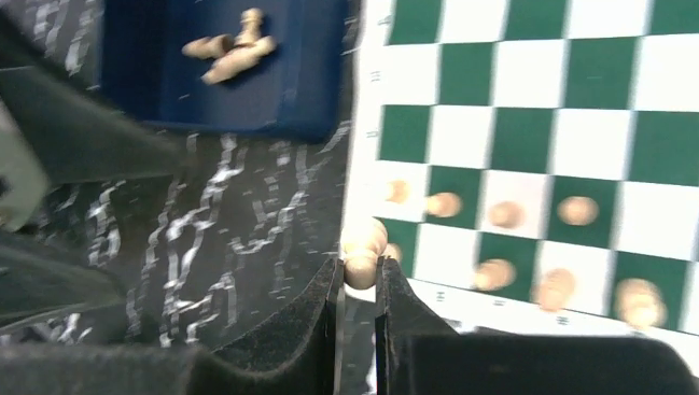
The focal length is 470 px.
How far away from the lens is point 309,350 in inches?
2.98

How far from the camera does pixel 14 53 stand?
0.22 meters

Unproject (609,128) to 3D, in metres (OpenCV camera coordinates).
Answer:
(0.138, -0.037, 0.238)

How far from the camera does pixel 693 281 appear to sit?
217 mm

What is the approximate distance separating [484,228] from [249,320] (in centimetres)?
20.2

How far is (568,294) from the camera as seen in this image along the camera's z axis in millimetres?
248

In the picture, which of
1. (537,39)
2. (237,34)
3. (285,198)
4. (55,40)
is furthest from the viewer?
(55,40)

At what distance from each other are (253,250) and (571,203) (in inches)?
9.18

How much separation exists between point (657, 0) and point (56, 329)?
589mm

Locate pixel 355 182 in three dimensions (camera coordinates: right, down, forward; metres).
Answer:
(0.005, -0.010, 0.319)

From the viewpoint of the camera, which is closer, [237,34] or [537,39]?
[537,39]

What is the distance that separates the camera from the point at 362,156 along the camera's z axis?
0.32m

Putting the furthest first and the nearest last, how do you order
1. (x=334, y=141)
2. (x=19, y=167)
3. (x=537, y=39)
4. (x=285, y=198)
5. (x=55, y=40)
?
(x=55, y=40), (x=19, y=167), (x=285, y=198), (x=334, y=141), (x=537, y=39)

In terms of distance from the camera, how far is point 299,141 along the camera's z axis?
33.5 centimetres

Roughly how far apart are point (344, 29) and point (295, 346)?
11.02 inches

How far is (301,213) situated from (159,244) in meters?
0.16

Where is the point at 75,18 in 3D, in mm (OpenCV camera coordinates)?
(-271, -177, 489)

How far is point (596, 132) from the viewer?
9.50 inches

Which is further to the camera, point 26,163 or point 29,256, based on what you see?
point 26,163

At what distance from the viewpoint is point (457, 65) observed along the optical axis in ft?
0.92

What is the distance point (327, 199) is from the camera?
33.2 cm

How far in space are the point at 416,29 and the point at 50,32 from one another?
0.42 meters
